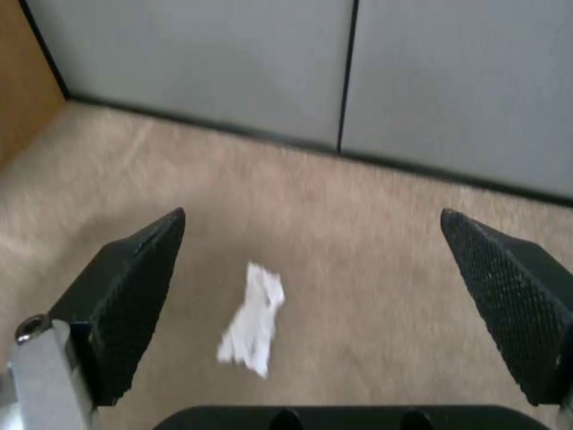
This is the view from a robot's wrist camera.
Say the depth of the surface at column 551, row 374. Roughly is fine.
7 cm

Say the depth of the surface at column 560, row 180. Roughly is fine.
45 cm

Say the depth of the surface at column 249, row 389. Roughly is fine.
33 cm

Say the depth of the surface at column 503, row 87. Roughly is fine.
39 cm

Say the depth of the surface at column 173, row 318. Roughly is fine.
38 cm

